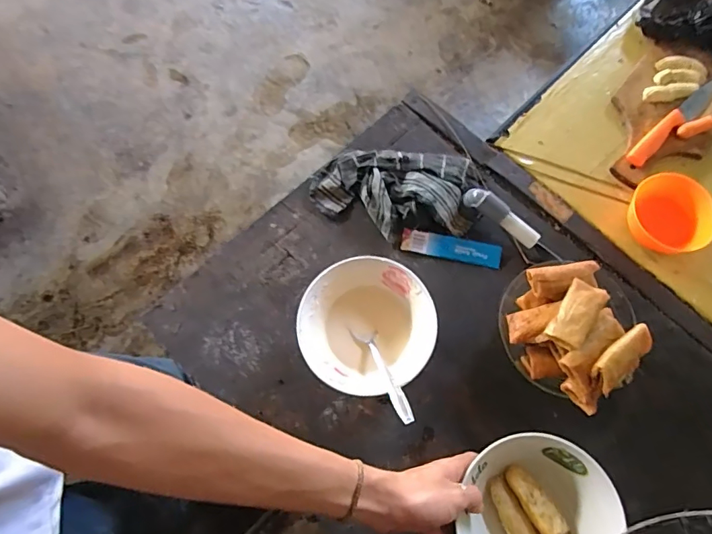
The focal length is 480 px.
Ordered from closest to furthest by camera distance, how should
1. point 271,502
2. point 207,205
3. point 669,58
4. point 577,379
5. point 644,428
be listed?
point 271,502
point 577,379
point 644,428
point 669,58
point 207,205

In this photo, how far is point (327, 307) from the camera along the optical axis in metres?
0.590

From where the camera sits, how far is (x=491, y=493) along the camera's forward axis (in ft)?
1.648

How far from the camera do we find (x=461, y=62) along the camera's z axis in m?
1.896

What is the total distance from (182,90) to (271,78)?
1.063ft

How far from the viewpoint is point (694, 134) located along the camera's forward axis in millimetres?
723

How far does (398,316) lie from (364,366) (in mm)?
72

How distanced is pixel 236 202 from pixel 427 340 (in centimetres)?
116.3

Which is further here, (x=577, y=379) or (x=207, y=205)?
(x=207, y=205)

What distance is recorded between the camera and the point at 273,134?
5.543 ft

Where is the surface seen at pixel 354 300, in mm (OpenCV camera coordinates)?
(-1, 42, 593)

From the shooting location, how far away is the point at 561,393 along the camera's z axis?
53.4cm

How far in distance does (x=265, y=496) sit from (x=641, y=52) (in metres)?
0.891

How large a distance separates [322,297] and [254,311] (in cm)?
10.0

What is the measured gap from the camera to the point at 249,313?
2.043 ft

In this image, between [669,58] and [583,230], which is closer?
[583,230]

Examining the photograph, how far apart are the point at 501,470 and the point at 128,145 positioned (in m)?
1.655

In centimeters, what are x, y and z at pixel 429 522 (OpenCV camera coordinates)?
(6.6, 22.5, 42.1)

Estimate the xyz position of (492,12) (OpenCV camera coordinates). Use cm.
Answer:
(57.9, -107.5, 200.0)

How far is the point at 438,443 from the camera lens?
58.1 centimetres

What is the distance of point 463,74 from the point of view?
6.248 ft

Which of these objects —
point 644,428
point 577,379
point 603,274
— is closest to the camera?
point 577,379

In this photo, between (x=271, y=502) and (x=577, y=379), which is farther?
(x=577, y=379)
